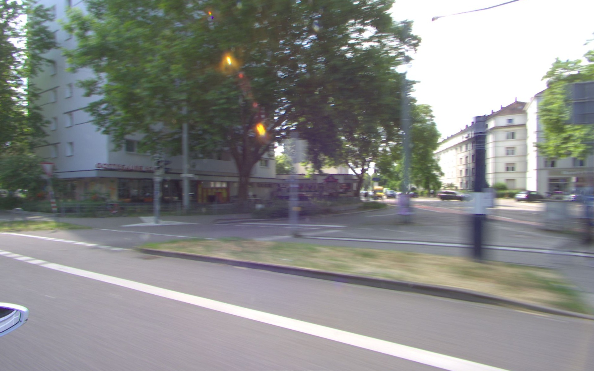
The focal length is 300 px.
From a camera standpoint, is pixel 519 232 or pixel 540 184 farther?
pixel 540 184

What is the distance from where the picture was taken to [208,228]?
1366 centimetres

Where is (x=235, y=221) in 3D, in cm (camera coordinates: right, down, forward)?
(-351, 162, 1715)

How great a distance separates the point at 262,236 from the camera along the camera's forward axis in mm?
11010

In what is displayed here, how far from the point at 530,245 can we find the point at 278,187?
42840mm

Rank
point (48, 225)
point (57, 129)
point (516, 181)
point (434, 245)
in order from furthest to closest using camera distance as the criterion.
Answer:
1. point (516, 181)
2. point (57, 129)
3. point (48, 225)
4. point (434, 245)

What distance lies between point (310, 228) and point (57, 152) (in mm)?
32839

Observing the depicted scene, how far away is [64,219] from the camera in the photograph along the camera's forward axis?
54.6 feet

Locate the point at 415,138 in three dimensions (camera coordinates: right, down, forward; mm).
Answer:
(16240, -6983, 41553)

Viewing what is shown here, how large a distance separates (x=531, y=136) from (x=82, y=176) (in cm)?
6616

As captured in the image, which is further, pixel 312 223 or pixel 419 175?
pixel 419 175

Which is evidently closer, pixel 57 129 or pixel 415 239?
pixel 415 239

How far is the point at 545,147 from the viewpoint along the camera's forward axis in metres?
40.8

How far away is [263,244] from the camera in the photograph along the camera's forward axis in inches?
346

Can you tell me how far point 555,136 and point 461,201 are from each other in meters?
13.2

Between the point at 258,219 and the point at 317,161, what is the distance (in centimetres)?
1332

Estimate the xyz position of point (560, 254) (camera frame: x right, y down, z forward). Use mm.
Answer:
(5168, 1203, 5975)

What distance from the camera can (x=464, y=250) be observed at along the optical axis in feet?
24.4

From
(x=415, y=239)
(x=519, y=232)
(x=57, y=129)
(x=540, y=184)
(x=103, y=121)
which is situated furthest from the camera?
(x=540, y=184)

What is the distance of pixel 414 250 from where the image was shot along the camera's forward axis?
25.2 ft

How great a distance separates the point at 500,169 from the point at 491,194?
65052 millimetres

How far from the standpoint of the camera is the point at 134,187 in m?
33.4

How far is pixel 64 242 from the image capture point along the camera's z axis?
9.74m
